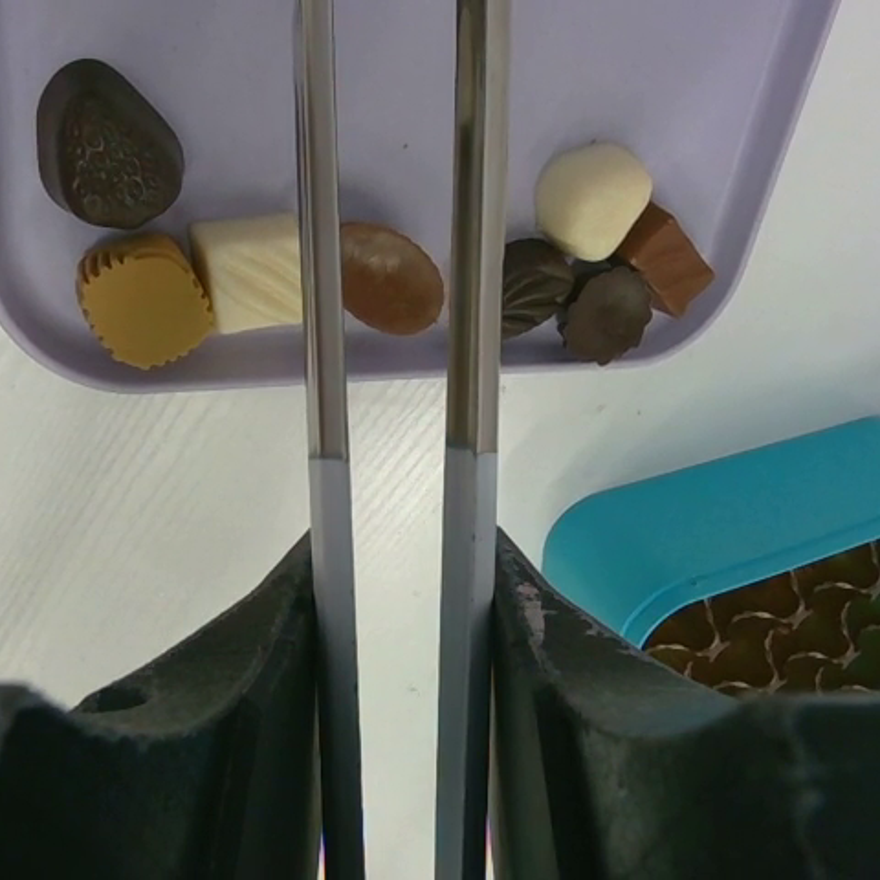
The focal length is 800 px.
Tell the distance of the fingers tips to the lilac tray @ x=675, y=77. Roughly is fine. Answer: 16 cm
In this wrist-cam shot, is the chocolate @ x=109, y=147 right of the fingers? Reply YES or NO. Answer: NO
Need the left-right offset of the teal box @ x=692, y=532 wrt the fingertips. Roughly is fine. Answer: 10 cm right
Forward gap along the gripper's pointing direction between gripper tips and the teal box @ x=692, y=532? Roughly is fine. Answer: 8 cm
